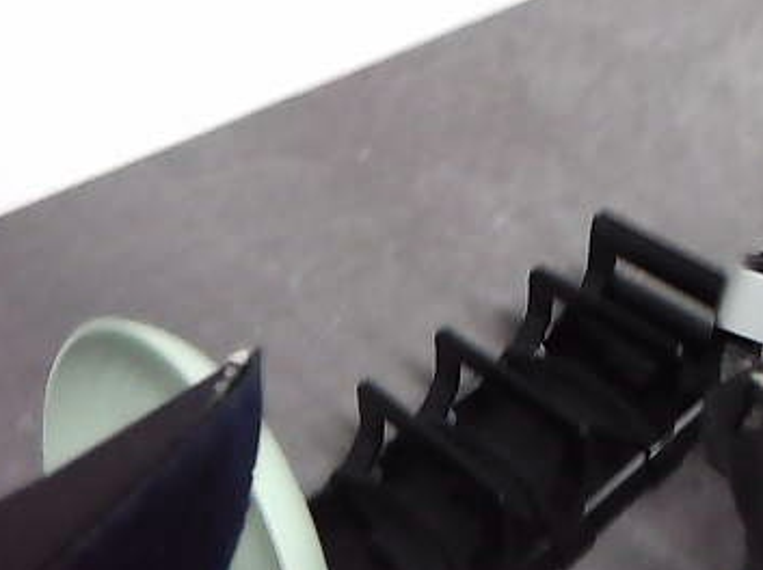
In a straight line, how far is the rack located at (530, 422) from the fingertips?
A: 380 millimetres B: 223 millimetres
A: 380 millimetres
